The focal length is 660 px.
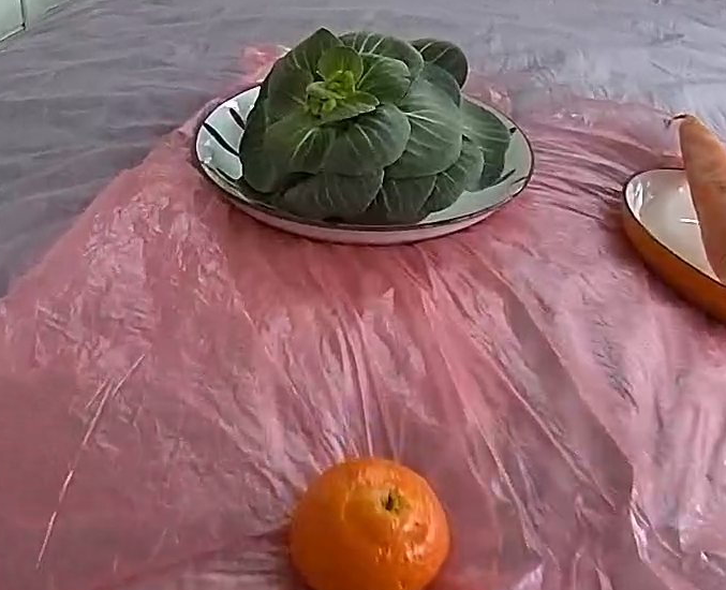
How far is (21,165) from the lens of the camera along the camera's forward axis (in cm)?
35.7

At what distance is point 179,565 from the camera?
0.567 ft

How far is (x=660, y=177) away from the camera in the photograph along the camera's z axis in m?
0.401

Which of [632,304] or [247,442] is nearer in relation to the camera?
[247,442]

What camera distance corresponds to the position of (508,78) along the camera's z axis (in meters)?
0.487

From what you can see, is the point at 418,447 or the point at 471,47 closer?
the point at 418,447

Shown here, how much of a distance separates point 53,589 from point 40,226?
20.3 centimetres

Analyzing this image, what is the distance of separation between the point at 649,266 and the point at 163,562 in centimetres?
28.0

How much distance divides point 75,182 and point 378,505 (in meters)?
0.265

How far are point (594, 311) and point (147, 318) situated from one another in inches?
7.40

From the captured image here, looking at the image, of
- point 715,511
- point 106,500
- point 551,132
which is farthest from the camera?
point 551,132

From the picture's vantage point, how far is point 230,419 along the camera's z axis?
20.8 centimetres

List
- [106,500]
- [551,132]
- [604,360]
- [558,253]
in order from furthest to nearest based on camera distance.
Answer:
[551,132] > [558,253] > [604,360] > [106,500]

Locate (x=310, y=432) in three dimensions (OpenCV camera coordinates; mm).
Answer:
(-17, 45, 213)

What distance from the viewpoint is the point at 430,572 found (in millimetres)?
171

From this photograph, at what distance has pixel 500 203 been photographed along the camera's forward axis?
0.332 metres

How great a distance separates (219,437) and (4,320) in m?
0.090

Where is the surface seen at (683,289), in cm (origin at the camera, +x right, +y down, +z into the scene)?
(16.3, -1.0, 31.3)

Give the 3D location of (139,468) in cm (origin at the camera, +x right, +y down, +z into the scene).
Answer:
(-6.9, 5.1, 18.9)

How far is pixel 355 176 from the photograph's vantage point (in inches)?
11.69

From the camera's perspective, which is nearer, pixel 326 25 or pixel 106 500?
pixel 106 500

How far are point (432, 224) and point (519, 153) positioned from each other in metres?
0.100

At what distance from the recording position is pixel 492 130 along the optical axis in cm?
34.7
